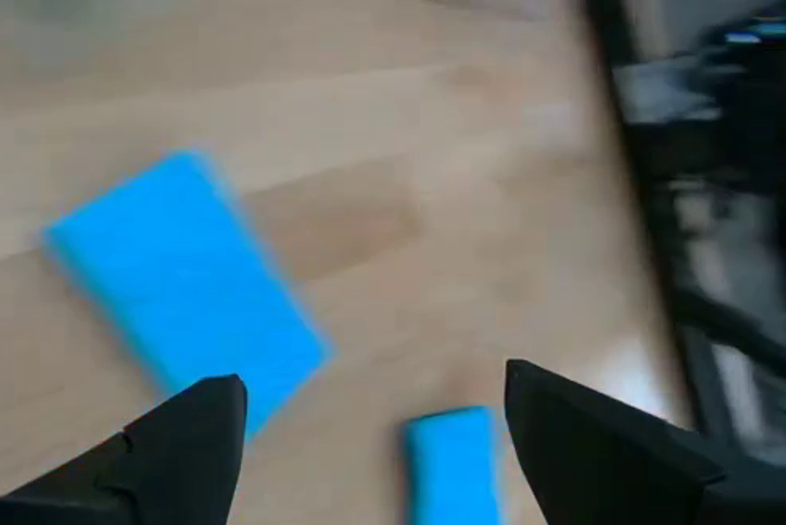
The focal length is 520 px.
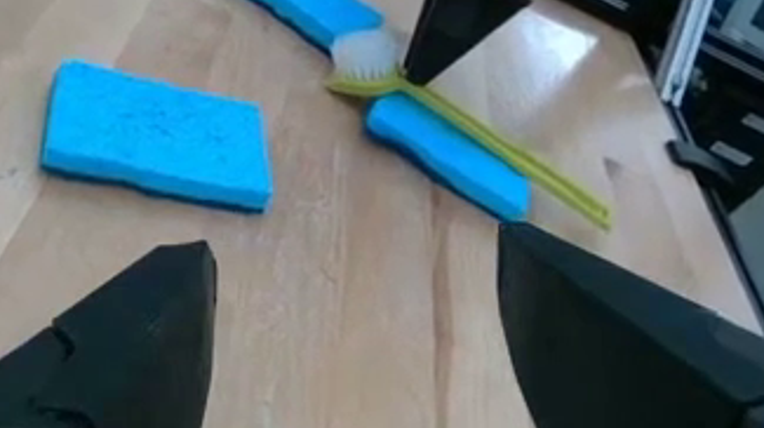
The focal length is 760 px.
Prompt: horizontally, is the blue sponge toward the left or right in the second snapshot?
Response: left

